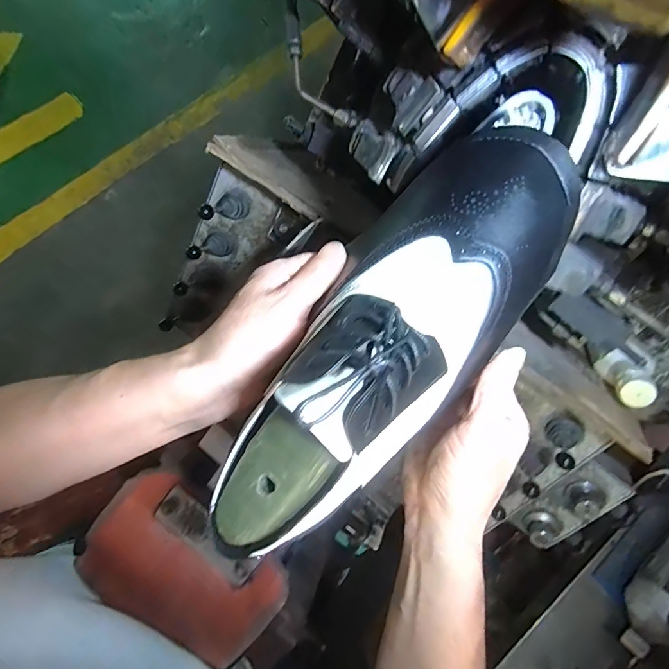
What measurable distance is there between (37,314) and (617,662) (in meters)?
2.060

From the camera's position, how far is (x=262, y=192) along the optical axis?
2.023 feet

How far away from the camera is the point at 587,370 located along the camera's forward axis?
57.8 cm

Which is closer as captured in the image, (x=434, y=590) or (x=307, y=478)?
(x=307, y=478)

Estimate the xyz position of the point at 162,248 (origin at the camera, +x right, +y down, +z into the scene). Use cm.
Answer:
(-75.0, -37.6, 181.8)

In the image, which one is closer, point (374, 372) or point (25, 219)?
point (374, 372)

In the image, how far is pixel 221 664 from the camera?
1.074ft

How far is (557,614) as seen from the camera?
0.637 meters

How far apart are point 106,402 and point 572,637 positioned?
29.37 inches

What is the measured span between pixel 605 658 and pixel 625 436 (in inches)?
15.68

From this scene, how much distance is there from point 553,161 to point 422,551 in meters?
0.250

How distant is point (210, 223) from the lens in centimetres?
66.0

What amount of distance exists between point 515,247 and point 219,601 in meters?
0.316

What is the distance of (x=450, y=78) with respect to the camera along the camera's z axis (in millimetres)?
301

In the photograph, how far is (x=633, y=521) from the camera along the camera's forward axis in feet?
2.208

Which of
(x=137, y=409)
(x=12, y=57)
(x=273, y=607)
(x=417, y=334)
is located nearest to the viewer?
(x=417, y=334)

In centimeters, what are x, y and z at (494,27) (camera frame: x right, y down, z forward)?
(10.4, -20.0, 27.2)

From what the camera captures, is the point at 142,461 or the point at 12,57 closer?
the point at 142,461

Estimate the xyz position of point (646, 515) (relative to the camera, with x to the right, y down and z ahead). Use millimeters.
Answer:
(500, 291, 671)

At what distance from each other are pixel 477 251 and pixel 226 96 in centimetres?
191.7

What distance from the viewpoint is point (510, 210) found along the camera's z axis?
22.9cm

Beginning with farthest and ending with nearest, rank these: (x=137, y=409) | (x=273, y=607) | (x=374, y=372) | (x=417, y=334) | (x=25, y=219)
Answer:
(x=25, y=219)
(x=273, y=607)
(x=137, y=409)
(x=417, y=334)
(x=374, y=372)

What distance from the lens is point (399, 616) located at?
28.9 cm
